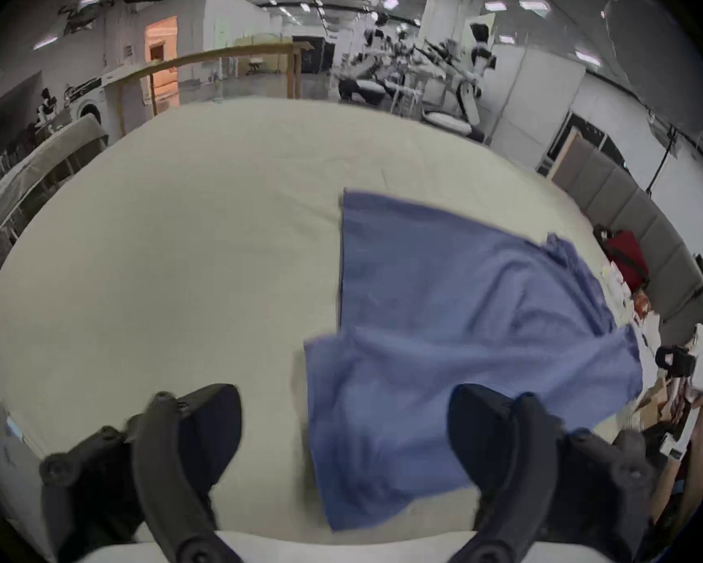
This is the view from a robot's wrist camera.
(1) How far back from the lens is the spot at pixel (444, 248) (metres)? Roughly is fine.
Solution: About 0.29 m.
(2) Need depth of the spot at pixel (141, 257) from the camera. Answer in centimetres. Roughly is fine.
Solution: Depth: 19 cm.
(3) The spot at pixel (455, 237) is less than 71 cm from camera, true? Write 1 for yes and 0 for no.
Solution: 1
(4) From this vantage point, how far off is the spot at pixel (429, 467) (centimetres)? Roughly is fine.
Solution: I'd estimate 14 cm.
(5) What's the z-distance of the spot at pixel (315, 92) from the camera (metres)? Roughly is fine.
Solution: 3.14 m from the camera.
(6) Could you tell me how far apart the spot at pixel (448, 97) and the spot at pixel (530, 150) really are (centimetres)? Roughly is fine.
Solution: Around 214 cm, point to point.
